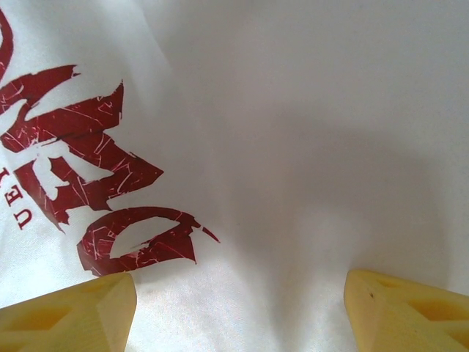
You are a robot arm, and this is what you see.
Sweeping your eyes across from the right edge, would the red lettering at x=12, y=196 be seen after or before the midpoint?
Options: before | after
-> after
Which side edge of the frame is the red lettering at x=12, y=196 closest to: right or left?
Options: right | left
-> left
